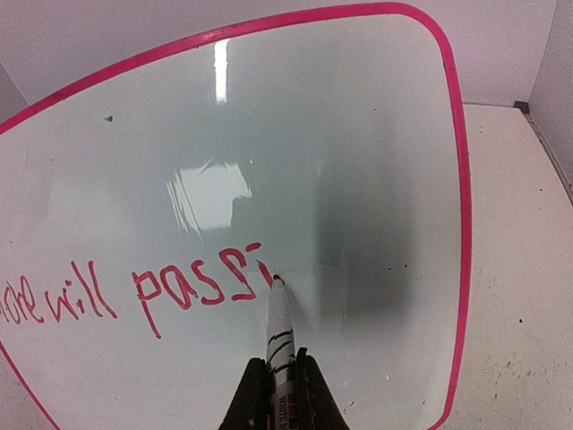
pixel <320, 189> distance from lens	13.2 centimeters
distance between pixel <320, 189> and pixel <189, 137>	6.1 centimeters
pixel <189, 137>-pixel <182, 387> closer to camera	Pixel <189, 137>
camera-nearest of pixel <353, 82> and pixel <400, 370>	Pixel <353, 82>
